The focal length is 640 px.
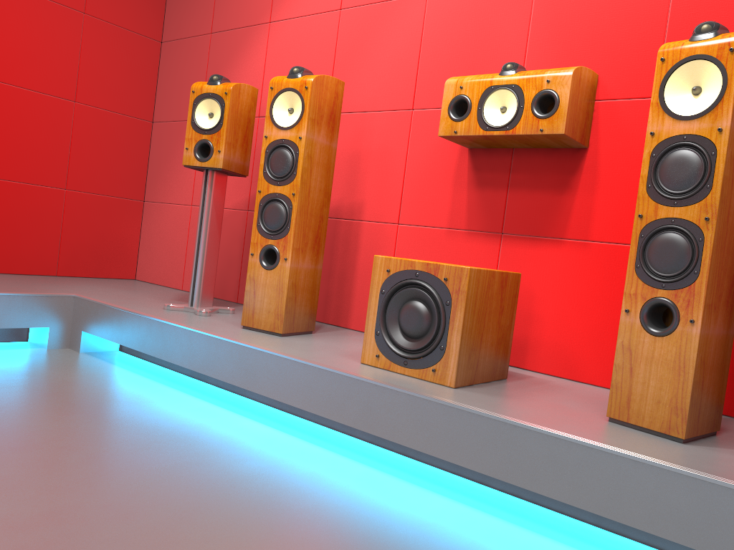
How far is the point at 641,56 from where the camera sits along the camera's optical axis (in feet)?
7.12

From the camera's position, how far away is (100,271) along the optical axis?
3852 millimetres

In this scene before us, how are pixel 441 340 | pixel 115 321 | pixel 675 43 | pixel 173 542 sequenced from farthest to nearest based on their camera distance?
pixel 115 321 > pixel 441 340 > pixel 675 43 > pixel 173 542

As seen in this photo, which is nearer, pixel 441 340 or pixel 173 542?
pixel 173 542

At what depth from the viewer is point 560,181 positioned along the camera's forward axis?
2330 millimetres

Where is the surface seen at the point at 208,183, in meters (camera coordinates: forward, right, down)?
(2.81, -0.70, -0.40)

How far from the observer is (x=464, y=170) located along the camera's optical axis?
8.48ft

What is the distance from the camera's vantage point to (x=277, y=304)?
8.04 ft

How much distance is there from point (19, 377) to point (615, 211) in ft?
7.28

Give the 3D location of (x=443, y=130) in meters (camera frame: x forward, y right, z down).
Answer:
(2.38, 0.29, -0.54)

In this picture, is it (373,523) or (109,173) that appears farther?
(109,173)

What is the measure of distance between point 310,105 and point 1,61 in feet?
6.41

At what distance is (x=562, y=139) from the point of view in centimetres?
217

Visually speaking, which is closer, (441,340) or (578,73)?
(441,340)

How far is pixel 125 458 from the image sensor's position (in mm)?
1671

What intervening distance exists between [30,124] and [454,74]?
7.65 feet

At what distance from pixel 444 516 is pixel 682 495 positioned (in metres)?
0.54

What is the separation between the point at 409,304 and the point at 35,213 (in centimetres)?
253

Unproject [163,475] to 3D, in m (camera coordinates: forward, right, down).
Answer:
(1.59, -0.51, 0.50)

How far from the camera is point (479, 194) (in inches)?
99.8

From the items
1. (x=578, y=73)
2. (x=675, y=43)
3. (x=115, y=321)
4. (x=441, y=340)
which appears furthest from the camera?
(x=115, y=321)

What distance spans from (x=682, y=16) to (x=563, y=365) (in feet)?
4.06

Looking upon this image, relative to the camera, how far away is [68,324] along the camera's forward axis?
9.57 feet
